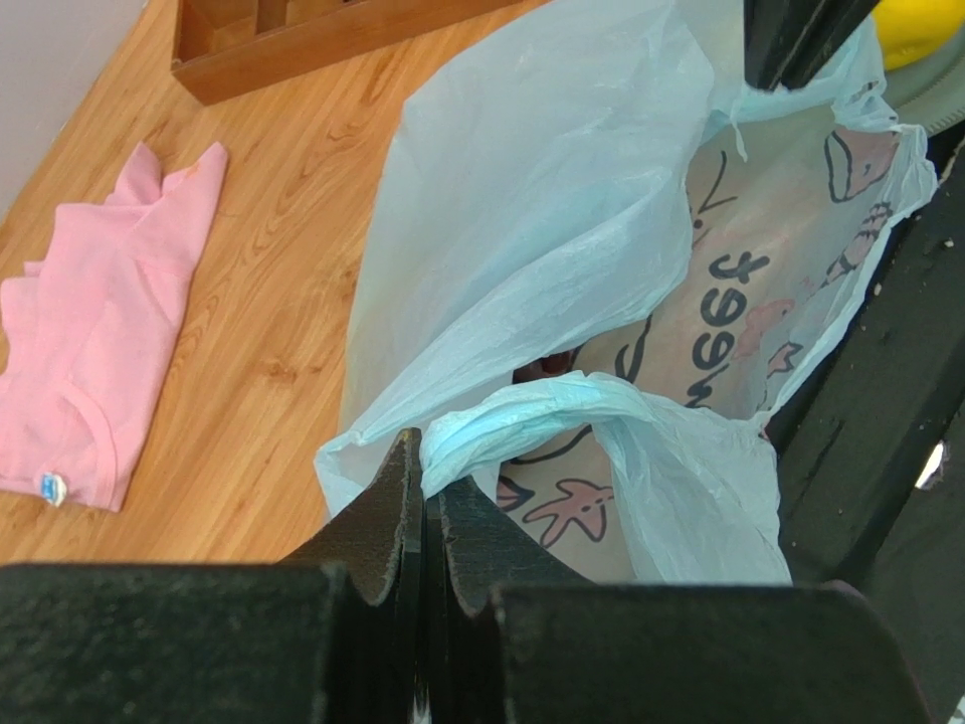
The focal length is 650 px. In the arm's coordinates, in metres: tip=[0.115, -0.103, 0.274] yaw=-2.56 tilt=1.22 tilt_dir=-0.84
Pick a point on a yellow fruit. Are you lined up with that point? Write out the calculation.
Yellow fruit: pixel (923, 36)
Going straight down, the gripper lands at: (593, 533)
Offset right in the picture ~ 0.199 m
Offset up in the picture ~ 0.252 m
Picture right, in the arm's axes = (cos(yaw), sin(yaw)) = (cos(-2.56), sin(-2.56)) = (-0.836, -0.549)
Picture up, in the arm's axes = (-sin(yaw), cos(yaw)) = (0.549, -0.836)
Move = offset right * picture right + offset up * picture up = 0.199 * (-0.836, -0.549) + 0.252 * (0.549, -0.836) = (-0.028, -0.320) m
Goal = tip + move = (0.115, -0.103) + (-0.028, -0.320) = (0.087, -0.423) m
Distance to move = sqrt((-0.028)**2 + (-0.320)**2) = 0.321 m
Lined up (within 0.02 m)? 0.321 >= 0.02, so no
